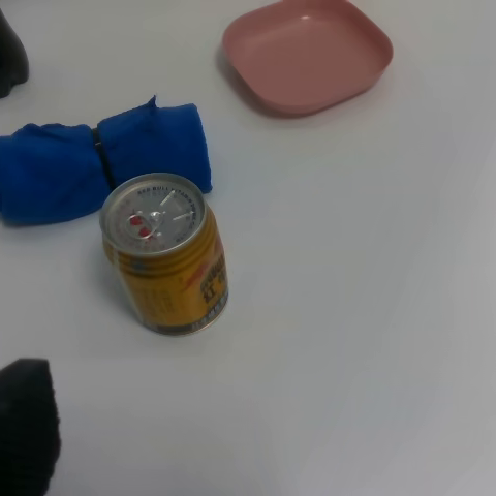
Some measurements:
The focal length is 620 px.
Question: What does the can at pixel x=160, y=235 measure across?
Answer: It measures about 6.2 centimeters.

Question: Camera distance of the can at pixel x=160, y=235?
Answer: 35.2 centimeters or so.

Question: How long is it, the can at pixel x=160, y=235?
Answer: It's about 10.5 centimeters long.

